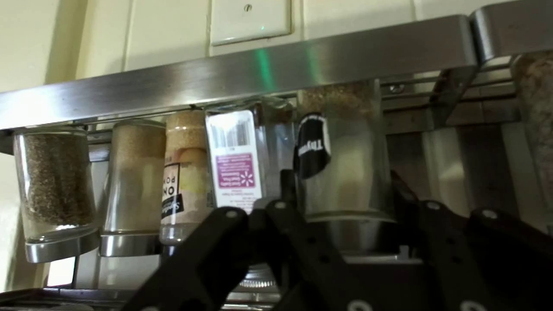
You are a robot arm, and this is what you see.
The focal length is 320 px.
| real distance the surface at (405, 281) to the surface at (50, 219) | 9 in |
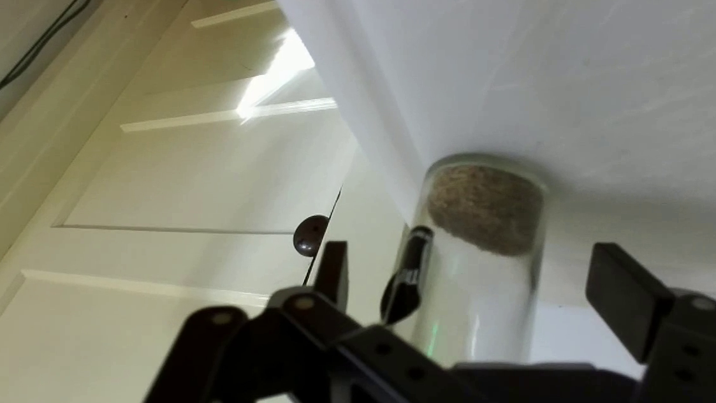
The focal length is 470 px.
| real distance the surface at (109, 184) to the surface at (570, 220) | 42 in |
